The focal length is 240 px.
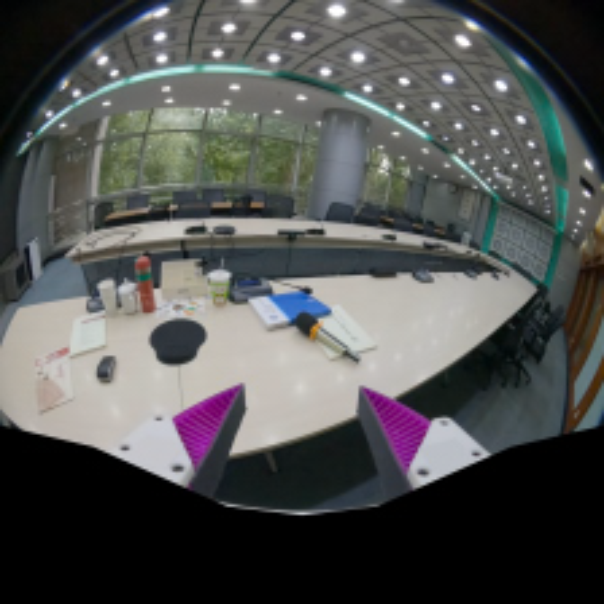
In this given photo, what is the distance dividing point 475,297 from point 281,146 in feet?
18.627

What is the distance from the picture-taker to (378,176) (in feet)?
22.068

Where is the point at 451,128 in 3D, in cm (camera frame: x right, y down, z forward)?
(320.0, -371.1, 312.6)

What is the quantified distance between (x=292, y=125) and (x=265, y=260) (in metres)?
4.857

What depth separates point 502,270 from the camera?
4.693 meters

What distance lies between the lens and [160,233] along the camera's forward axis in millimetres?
1844

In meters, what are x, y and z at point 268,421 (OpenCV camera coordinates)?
(-0.083, 0.293, 0.517)

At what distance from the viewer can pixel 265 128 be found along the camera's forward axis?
466.1cm

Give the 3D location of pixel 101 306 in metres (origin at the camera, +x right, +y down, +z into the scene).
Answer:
(-0.881, 0.021, 0.741)

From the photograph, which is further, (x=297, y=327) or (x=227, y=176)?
(x=227, y=176)

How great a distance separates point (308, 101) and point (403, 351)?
15.924ft

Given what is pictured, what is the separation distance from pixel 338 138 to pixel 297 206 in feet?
8.986

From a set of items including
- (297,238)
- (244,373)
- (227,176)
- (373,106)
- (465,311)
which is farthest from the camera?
(227,176)

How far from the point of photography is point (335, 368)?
28.67 inches

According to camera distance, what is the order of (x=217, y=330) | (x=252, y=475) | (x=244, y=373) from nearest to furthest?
(x=244, y=373), (x=217, y=330), (x=252, y=475)

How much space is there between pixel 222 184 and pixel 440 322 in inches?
217.84

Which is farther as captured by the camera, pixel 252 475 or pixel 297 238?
pixel 297 238

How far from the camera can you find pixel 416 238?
3.554 m

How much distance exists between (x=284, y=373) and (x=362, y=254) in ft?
8.927

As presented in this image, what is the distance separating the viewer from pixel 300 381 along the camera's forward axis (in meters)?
0.655

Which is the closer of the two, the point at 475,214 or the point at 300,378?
the point at 300,378

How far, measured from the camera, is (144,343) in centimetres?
65.8

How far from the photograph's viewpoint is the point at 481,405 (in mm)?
1483
